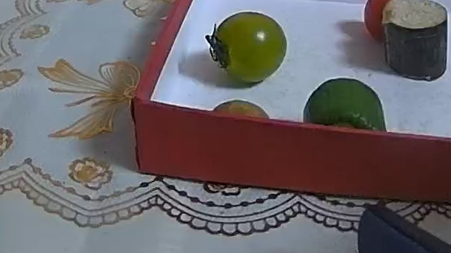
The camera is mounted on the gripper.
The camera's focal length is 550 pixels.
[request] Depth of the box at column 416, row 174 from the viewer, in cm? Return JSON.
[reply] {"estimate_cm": 18.1}
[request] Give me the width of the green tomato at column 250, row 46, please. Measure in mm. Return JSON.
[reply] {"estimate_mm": 34}
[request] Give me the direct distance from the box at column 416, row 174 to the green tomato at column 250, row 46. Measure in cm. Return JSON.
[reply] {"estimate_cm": 9.6}
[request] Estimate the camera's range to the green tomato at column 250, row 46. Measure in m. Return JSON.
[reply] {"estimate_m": 0.246}
